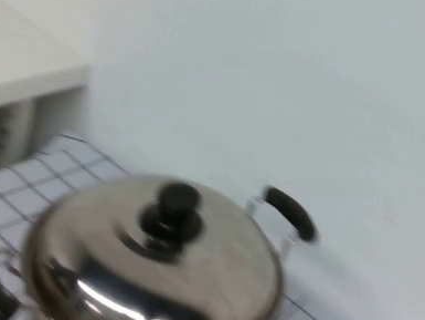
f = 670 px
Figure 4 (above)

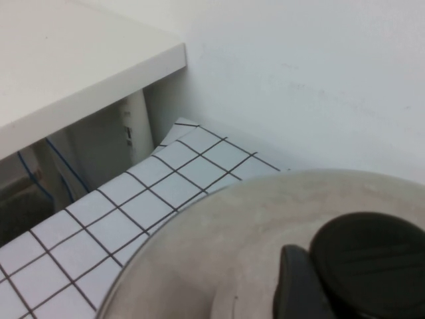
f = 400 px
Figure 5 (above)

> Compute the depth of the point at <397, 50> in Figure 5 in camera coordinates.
approximately 13.3 inches
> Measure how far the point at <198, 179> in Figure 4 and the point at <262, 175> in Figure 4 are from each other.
approximately 4.4 inches
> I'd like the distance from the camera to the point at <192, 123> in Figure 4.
approximately 33.3 inches
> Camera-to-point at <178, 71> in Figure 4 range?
approximately 33.0 inches
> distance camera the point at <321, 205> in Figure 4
approximately 29.1 inches
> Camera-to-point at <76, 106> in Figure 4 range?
approximately 39.2 inches
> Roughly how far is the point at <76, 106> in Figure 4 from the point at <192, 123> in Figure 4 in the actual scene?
approximately 9.1 inches
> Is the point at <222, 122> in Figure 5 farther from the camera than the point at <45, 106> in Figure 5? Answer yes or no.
yes
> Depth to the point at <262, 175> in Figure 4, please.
approximately 31.1 inches
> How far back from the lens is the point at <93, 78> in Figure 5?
approximately 19.5 inches
